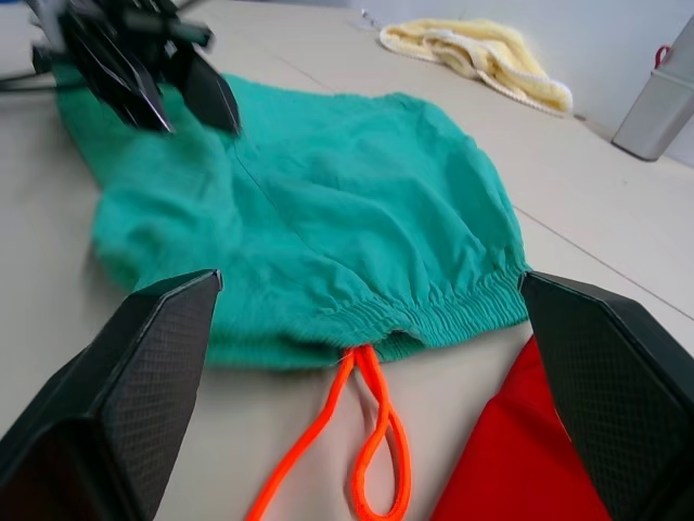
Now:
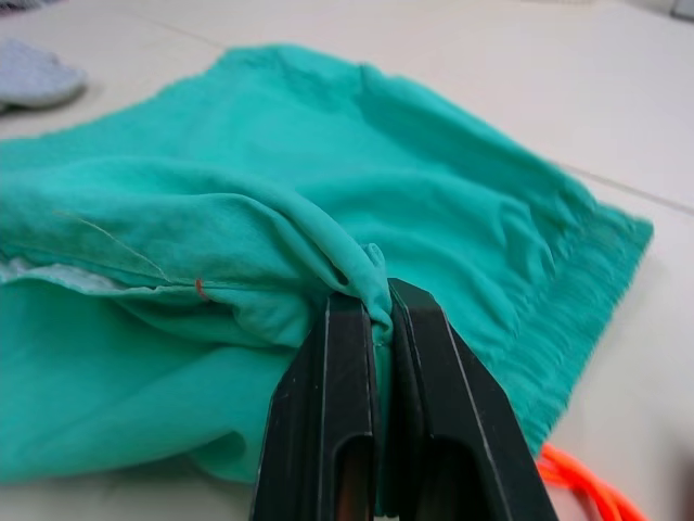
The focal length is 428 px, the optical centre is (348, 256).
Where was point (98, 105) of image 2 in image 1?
hidden
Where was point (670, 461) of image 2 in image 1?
[518, 343]
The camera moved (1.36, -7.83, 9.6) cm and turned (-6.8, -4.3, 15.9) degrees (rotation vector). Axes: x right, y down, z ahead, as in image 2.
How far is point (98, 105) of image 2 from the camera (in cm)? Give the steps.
Match in image 1: hidden, so can't triangulate
Depth by eye ≈ 34.9 cm
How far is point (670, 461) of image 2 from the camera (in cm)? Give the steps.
Match in image 1: (518, 343)
Lens distortion: small
Without the rotation = (518, 343) rotated by (6.8, 4.3, -15.9) degrees = (565, 239)
Shift in y = 239 − 461 = -222 px
Pixels from centre = 239 − 256 = -17 px
Depth = (focal length × move down − pixels from centre × move ahead) / shift = (428 × (-7.83) − (-17) × 9.6) / (-222) = (-3351.24 − (-163.2)) / (-222) = -3188.04 / (-222) = 14.4 cm
